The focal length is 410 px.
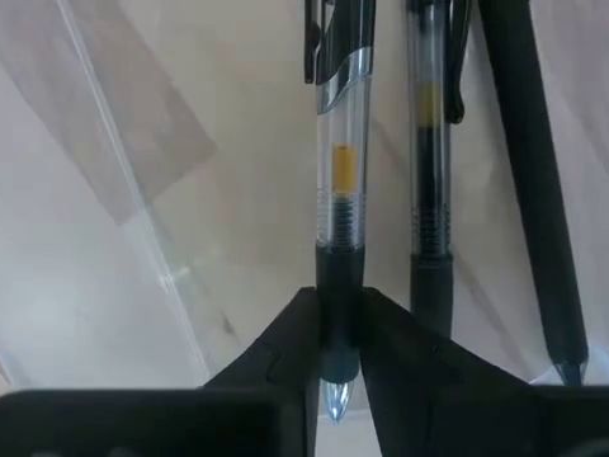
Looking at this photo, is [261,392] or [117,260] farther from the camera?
[117,260]

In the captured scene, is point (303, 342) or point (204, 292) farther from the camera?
point (204, 292)

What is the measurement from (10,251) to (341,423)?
13.2 centimetres

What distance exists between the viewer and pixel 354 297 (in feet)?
0.32

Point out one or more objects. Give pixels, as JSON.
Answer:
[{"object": "clear-barrelled black pen", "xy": [338, 191]}]

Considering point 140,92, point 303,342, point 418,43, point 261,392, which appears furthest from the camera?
point 140,92

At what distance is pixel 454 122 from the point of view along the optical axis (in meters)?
0.11

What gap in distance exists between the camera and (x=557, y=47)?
102 millimetres

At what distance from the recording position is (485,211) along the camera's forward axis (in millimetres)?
113

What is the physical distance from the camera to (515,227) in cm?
11.3

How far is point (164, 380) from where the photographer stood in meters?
0.15

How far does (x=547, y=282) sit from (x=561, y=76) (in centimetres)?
5.3

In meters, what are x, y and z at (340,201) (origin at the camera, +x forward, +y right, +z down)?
(0.092, 0.008, -0.006)

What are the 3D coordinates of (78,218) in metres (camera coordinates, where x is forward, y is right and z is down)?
(0.137, -0.077, -0.003)

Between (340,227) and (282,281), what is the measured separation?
0.04m

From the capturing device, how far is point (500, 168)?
0.360ft

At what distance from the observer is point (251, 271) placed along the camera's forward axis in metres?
0.13

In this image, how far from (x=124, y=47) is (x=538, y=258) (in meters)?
0.13
